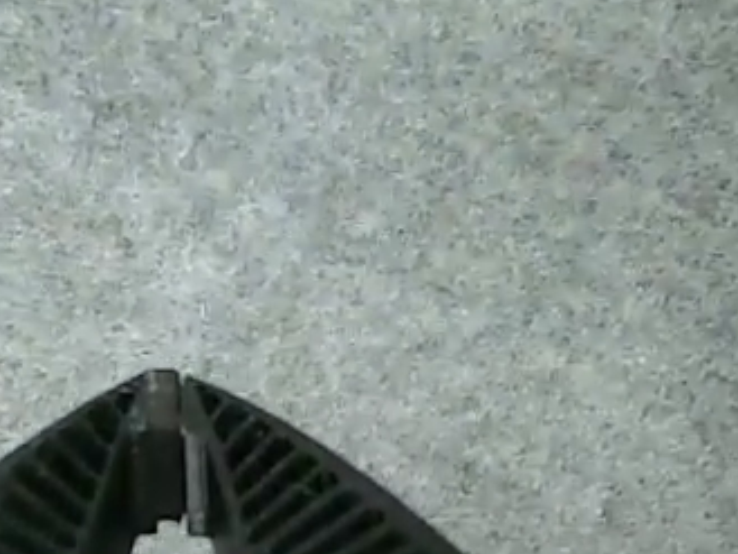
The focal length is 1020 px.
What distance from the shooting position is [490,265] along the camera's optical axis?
23.8 cm

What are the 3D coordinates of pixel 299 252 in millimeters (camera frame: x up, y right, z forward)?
(6, -16, 231)

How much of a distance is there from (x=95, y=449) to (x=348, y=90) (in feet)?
0.41

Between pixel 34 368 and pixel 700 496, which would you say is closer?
pixel 34 368

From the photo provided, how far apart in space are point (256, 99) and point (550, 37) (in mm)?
64

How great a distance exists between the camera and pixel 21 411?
0.24 metres

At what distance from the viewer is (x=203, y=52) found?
0.21 meters

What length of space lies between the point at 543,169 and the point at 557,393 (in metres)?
0.06

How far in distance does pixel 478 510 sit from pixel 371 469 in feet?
0.09

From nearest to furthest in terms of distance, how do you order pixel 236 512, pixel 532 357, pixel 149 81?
pixel 236 512 → pixel 149 81 → pixel 532 357

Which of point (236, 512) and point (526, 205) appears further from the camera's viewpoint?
point (526, 205)

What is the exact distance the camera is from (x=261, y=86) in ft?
0.72

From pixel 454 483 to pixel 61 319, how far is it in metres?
0.10

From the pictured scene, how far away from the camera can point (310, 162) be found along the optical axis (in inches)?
8.86

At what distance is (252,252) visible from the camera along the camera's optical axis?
230 mm

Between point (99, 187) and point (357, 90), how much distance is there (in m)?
0.06

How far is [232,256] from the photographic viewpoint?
0.754 ft

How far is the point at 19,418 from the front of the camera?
236 millimetres

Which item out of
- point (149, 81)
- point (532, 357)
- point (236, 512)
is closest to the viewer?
point (236, 512)

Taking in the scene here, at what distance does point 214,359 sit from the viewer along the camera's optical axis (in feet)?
0.78

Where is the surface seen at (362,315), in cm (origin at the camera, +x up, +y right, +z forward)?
(-0.9, -0.2, 23.8)

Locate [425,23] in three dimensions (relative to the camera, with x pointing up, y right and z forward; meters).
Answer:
(0.054, 0.012, 0.218)

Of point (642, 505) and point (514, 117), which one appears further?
point (642, 505)
